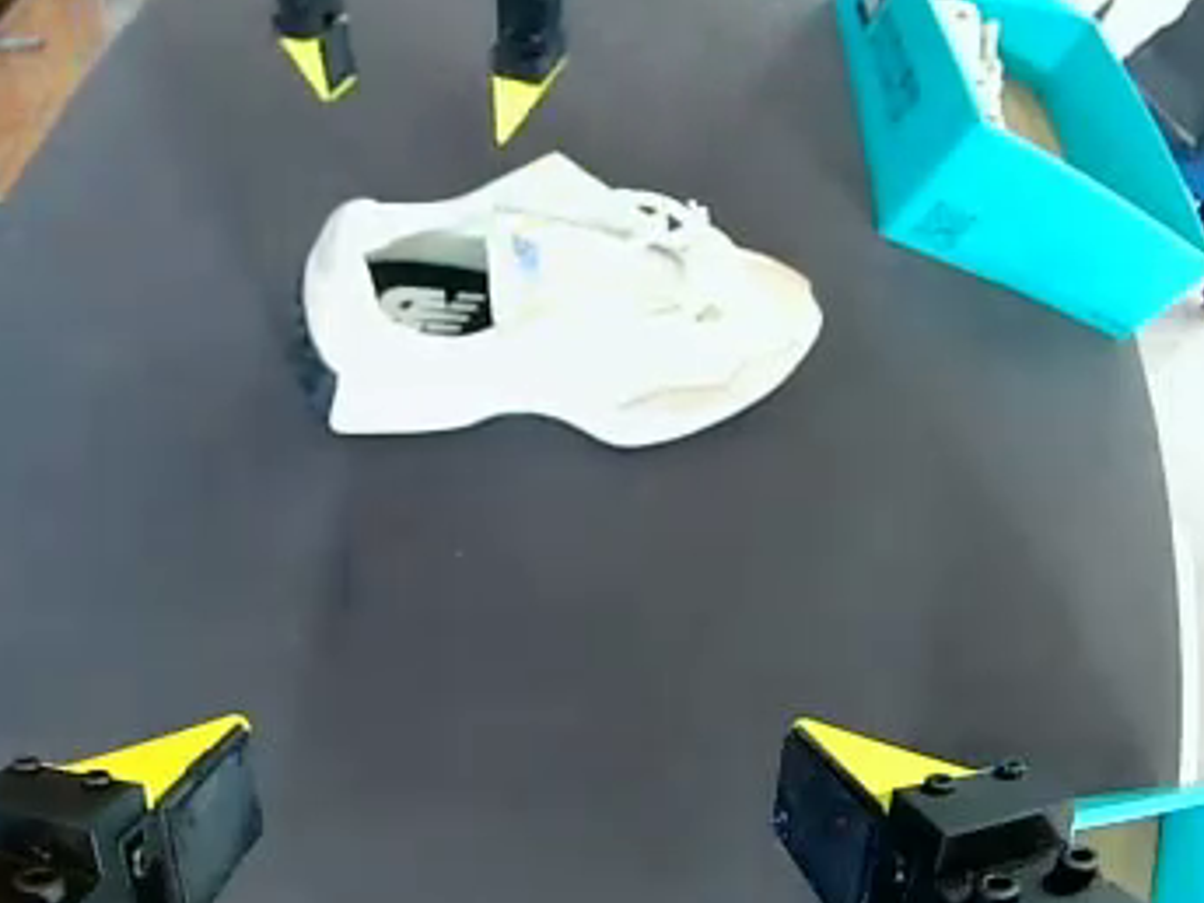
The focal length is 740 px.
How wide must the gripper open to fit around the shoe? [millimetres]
135 millimetres

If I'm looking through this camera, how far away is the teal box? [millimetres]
620 millimetres

